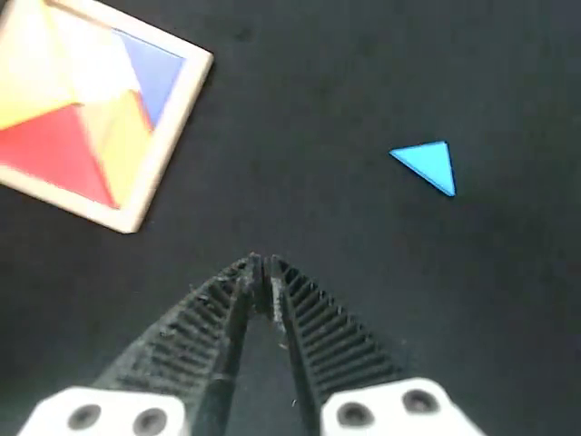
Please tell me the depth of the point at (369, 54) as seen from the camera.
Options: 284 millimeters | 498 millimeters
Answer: 284 millimeters
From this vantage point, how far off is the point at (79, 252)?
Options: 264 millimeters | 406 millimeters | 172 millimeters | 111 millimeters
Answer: 264 millimeters
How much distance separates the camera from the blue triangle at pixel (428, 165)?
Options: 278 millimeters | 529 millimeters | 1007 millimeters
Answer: 278 millimeters
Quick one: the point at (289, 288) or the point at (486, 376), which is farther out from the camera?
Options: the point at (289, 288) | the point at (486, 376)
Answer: the point at (486, 376)
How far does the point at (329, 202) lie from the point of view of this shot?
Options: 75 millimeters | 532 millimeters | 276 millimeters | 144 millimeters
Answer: 276 millimeters
